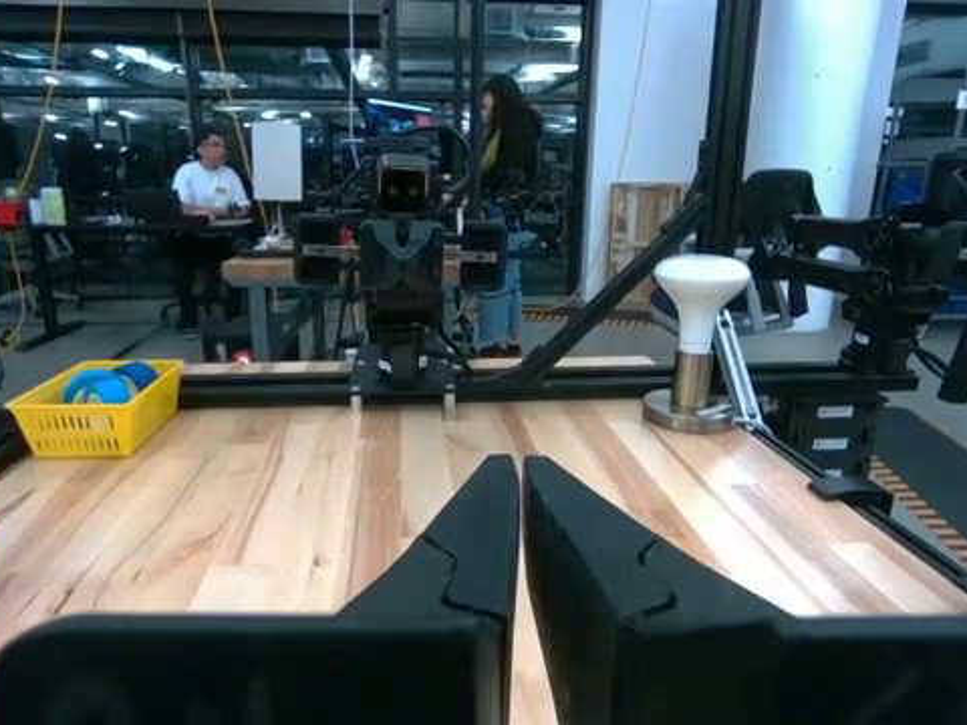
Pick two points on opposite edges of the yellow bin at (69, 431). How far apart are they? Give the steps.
True size ~ 15.5 cm
Edge pixels: (9, 408), (176, 408)
Size in the image = 176 - 9 = 167 px
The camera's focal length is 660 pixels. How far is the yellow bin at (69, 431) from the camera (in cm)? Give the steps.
Depth = focal length * true size / size in the image = 660 * 15.5 / 167 = 61.3 cm
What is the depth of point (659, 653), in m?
0.05
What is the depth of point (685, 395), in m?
0.70
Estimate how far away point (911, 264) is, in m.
0.76
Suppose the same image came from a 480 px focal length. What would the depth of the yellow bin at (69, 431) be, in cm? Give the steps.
Depth = focal length * true size / size in the image = 480 * 15.5 / 167 = 44.6 cm
